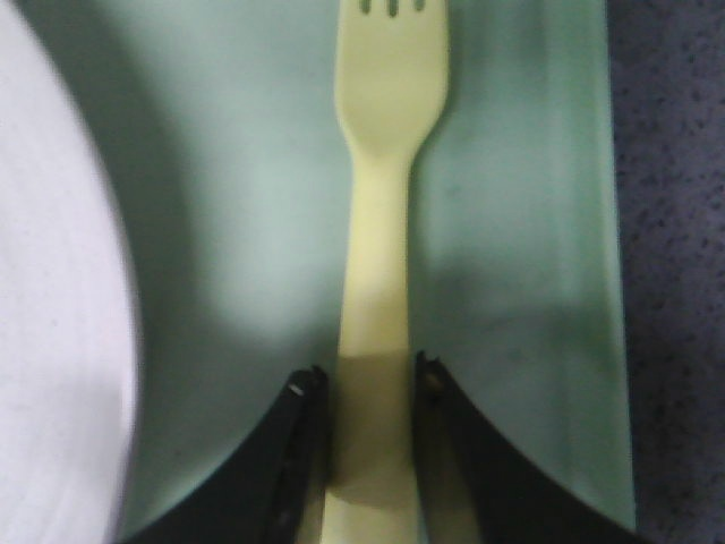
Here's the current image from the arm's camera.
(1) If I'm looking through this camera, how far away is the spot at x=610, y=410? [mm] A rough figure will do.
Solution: Estimated at 123 millimetres.
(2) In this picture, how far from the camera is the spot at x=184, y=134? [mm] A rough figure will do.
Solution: Estimated at 130 millimetres.
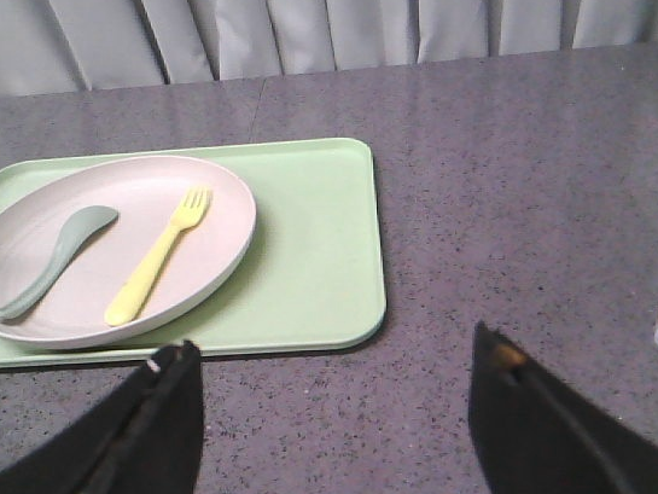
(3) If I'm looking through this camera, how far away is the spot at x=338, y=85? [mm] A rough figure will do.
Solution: Estimated at 709 millimetres.
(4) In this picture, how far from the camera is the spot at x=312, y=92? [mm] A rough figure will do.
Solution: Estimated at 701 millimetres.
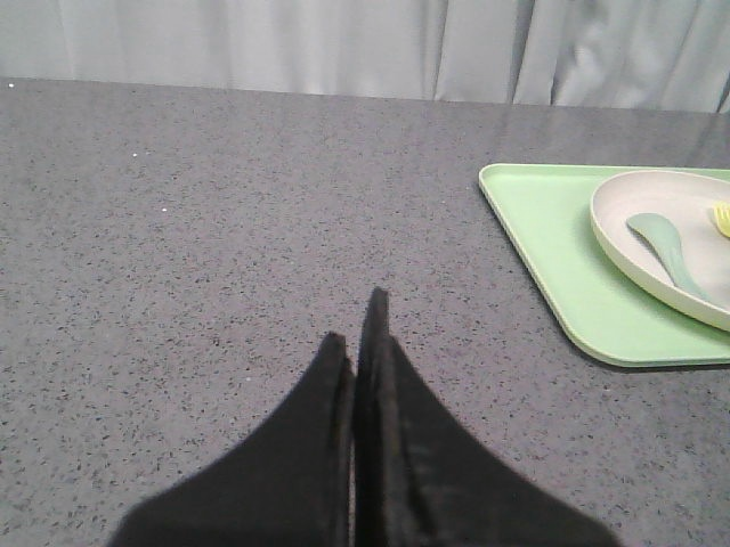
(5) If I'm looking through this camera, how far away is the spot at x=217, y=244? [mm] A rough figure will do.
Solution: Estimated at 435 millimetres.
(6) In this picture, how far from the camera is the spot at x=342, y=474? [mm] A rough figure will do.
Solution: Estimated at 85 millimetres.
